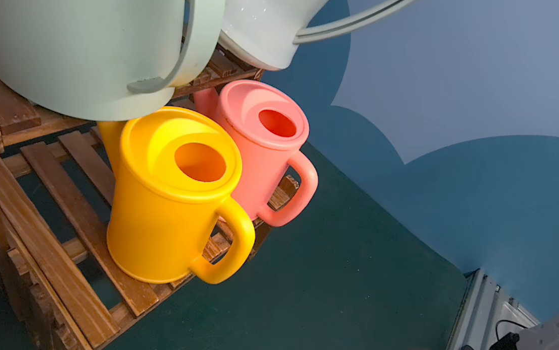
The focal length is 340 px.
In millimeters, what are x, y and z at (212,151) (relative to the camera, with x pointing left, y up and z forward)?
(54, 17, 259)

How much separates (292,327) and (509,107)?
0.492 metres

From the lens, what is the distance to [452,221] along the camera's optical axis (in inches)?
28.88

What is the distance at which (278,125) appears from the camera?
0.338 meters

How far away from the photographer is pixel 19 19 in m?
0.170

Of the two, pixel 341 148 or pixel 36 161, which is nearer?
pixel 36 161

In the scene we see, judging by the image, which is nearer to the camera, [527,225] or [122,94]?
[122,94]

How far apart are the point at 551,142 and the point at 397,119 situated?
0.774 feet

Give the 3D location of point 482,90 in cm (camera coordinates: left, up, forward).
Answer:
(-34.2, 13.8, 62.0)

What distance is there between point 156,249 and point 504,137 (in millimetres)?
619

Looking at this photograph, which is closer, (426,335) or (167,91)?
(167,91)

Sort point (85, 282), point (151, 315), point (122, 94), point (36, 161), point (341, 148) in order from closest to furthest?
point (122, 94)
point (85, 282)
point (36, 161)
point (151, 315)
point (341, 148)

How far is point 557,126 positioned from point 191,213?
62.0 cm

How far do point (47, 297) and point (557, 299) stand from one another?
0.827 metres

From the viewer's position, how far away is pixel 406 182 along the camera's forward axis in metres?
0.750

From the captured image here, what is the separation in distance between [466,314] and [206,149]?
1.992 feet

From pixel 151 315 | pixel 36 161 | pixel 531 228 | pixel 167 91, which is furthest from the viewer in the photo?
pixel 531 228

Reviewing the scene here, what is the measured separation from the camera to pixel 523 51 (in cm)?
57.3

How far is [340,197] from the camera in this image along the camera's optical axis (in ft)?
2.341

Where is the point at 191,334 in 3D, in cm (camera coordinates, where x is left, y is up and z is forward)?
(11.2, -18.6, 42.4)

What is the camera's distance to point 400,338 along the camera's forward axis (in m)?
0.571

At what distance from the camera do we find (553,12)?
1.772 ft

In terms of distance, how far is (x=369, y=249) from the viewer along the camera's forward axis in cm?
65.9
